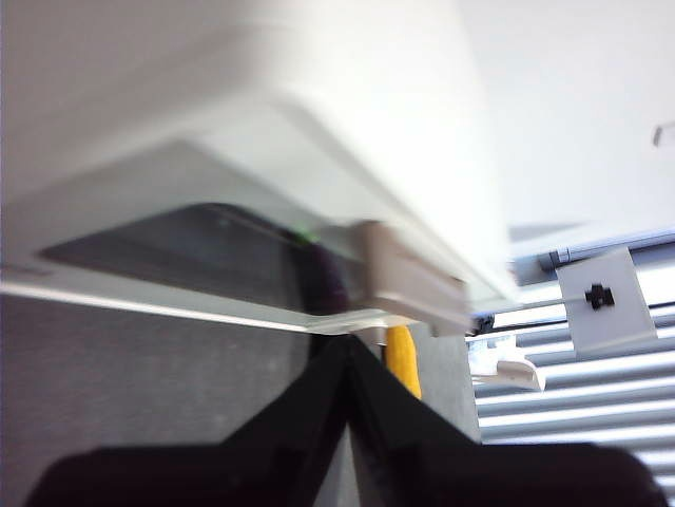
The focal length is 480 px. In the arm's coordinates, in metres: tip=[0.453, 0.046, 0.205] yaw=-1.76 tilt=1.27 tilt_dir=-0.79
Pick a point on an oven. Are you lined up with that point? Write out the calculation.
Oven: pixel (317, 95)
Spot straight below the gripper: left of the picture
Gap right in the picture ≈ -0.051 m, ignoring height (the point only appears right of the landing spot because of the viewpoint)
Gap up in the picture ≈ 0.038 m
Picture right, in the arm's axes = (cos(yaw), sin(yaw)) = (cos(-1.76), sin(-1.76)) = (-0.188, -0.982)
Picture up, in the arm's axes = (-sin(yaw), cos(yaw)) = (0.982, -0.188)
Move = gap right × picture right + gap up × picture up = -0.051 × (-0.188, -0.982) + 0.038 × (0.982, -0.188) = (0.047, 0.043) m
Target = tip + move = (0.453, 0.046) + (0.047, 0.043) = (0.500, 0.089) m
Length of the move = √(0.047² + 0.043²) = 0.064 m
Lined up (within 0.02 m)? 0.064 ≥ 0.02, so no
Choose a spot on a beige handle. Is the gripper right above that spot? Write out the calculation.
Beige handle: pixel (417, 290)
Spot straight below the gripper: left of the picture
Gap right in the picture ≈ 0.048 m
Gap up in the picture ≈ 0.043 m
Picture right, in the arm's axes = (cos(yaw), sin(yaw)) = (cos(-1.76), sin(-1.76)) = (-0.188, -0.982)
Picture up, in the arm's axes = (-sin(yaw), cos(yaw)) = (0.982, -0.188)
Move = gap right × picture right + gap up × picture up = 0.048 × (-0.188, -0.982) + 0.043 × (0.982, -0.188) = (0.033, -0.055) m
Target = tip + move = (0.453, 0.046) + (0.033, -0.055) = (0.486, -0.009) m
Length of the move = √(0.033² + (-0.055)²) = 0.064 m
Lined up (within 0.02 m)? 0.064 ≥ 0.02, so no
